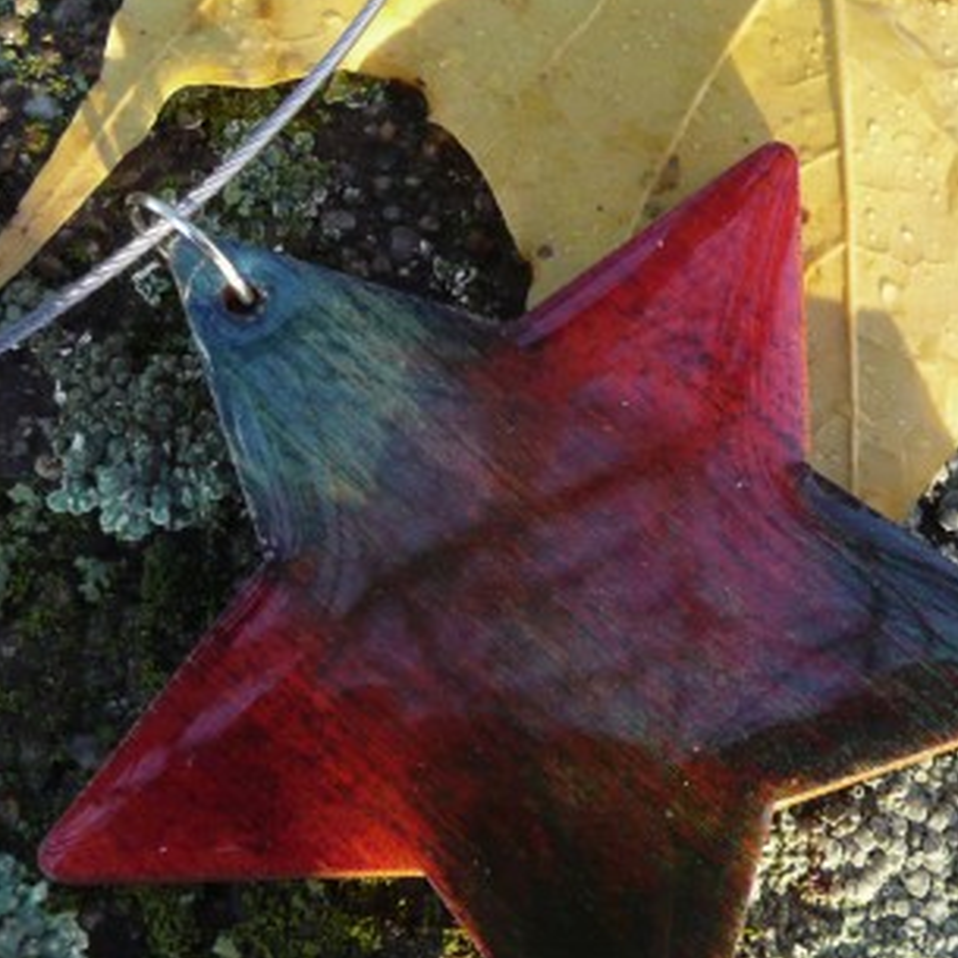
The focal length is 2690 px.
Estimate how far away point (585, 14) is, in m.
0.148
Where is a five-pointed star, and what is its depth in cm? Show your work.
Position in the image: (551, 626)
Edge pixels: (42, 862), (843, 494)
Size in pixels = √((843 − 42)² + (862 − 494)²) = 881 px
Real size ≈ 4.7 cm
Distance from the camera = focal length × real size ÷ size in pixels = 2690 × 4.7 ÷ 881 = 14.4 cm
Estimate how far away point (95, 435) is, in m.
0.153
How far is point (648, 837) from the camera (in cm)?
14.3
